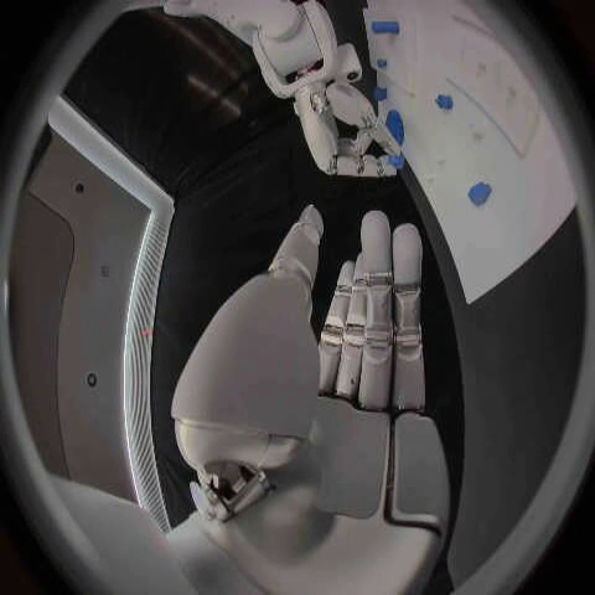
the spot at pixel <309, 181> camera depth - 69.5cm
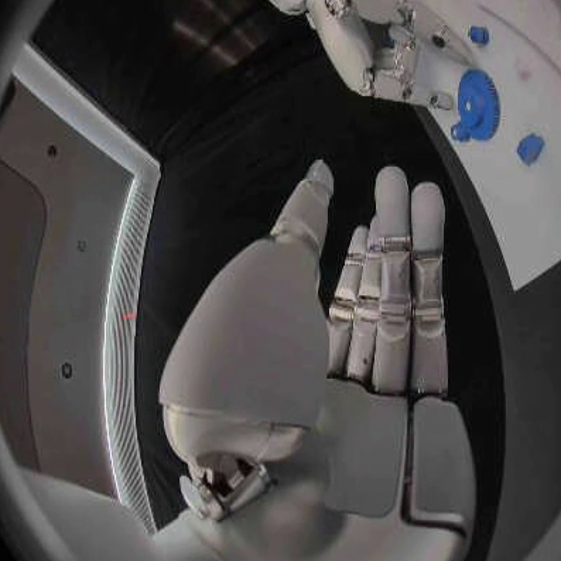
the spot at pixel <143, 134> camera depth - 111.0cm
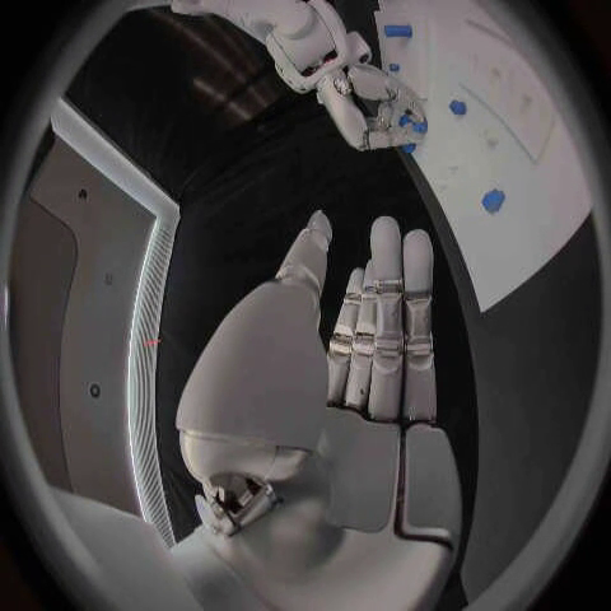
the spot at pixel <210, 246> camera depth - 89.7cm
